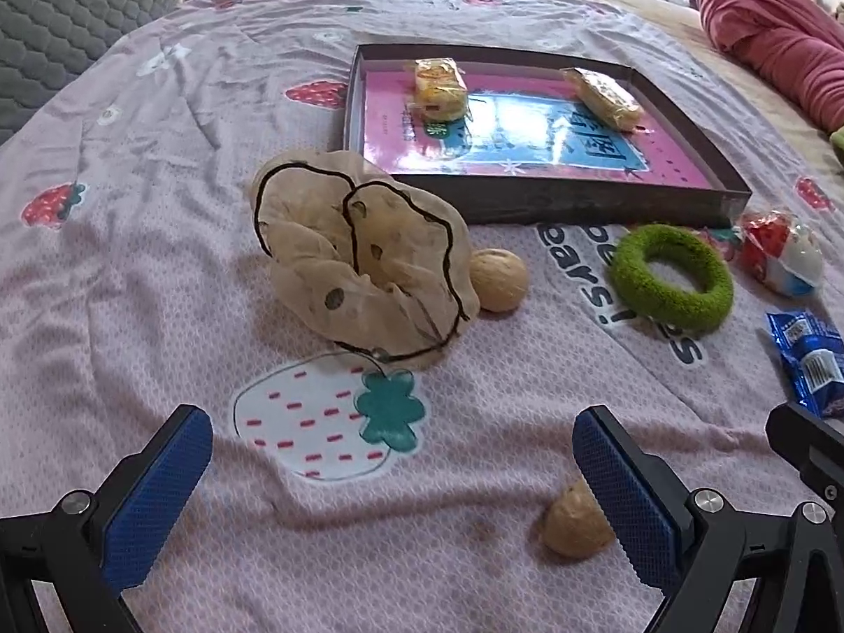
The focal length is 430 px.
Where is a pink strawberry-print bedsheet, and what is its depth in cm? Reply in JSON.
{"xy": [358, 560], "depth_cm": 12.5}
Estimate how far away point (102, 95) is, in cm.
37.5
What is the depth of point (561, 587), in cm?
11.6
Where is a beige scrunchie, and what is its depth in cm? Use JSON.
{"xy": [369, 254], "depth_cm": 19.4}
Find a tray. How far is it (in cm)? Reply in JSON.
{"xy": [528, 156], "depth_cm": 29.6}
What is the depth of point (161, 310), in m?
0.191
